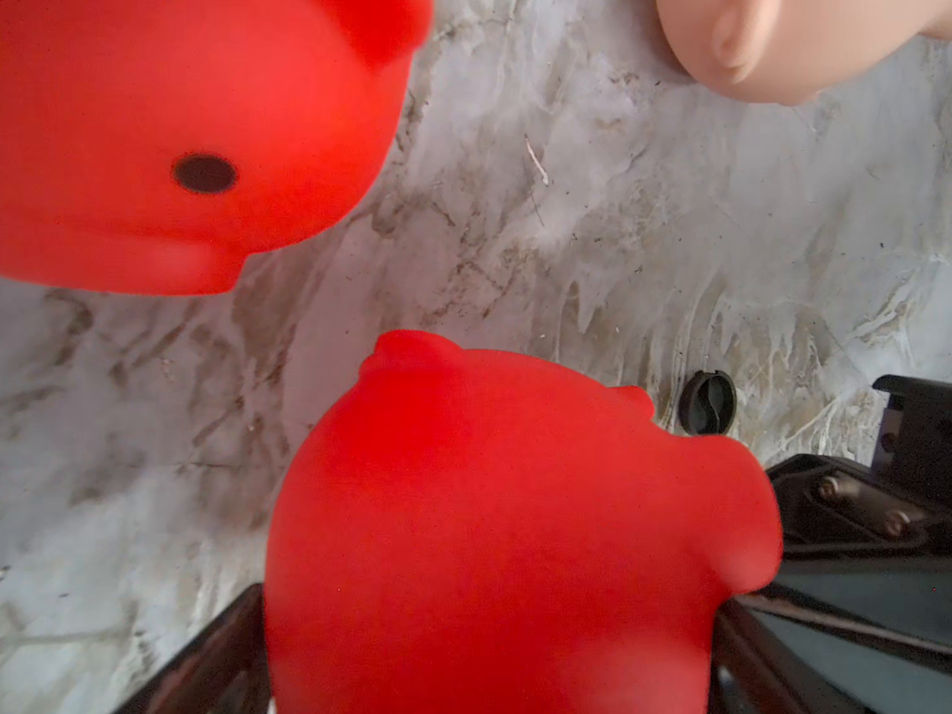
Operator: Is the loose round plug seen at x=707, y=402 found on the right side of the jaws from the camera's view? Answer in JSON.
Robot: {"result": true}
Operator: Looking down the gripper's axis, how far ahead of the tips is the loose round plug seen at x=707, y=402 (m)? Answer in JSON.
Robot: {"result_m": 0.125}
